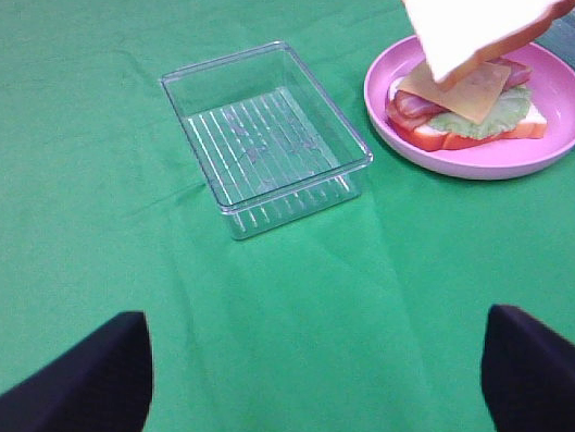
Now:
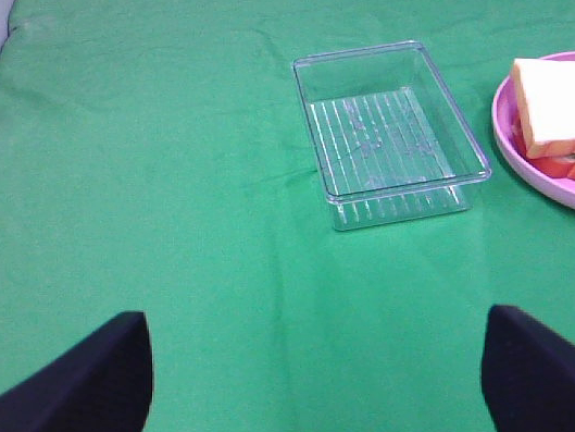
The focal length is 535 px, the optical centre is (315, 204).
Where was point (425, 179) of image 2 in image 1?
[314, 173]
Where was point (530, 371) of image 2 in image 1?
on the gripper
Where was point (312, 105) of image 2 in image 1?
[190, 118]
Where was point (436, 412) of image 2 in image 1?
[362, 396]
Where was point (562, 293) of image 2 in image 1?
[456, 256]
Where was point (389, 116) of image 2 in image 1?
[270, 118]
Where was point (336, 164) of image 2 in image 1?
[224, 174]
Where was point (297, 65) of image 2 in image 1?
[166, 81]
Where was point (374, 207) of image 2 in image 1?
[270, 209]
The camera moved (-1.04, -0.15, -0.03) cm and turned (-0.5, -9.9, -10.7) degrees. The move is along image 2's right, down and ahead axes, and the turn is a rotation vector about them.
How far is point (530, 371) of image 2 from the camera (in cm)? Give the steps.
Match in image 1: it moves with the camera, so can't triangulate
Depth ≈ 9.9 cm
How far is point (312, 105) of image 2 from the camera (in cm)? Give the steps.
Match in image 1: (190, 118)
Lens distortion: small
With the camera's turn undone = (190, 118) rotated by (0.5, 9.9, 10.7) degrees = (302, 102)
Shift in x = 302 − 312 = -10 px
Pixels from centre = 302 − 315 = -13 px
Depth = (focal length × move right − pixels from centre × move ahead) ÷ shift = (535 × (-1.04) − (-13) × (-0.03)) ÷ (-10) = (-556.4 − 0.39) ÷ (-10) = -556.79 ÷ (-10) = 55.7 cm
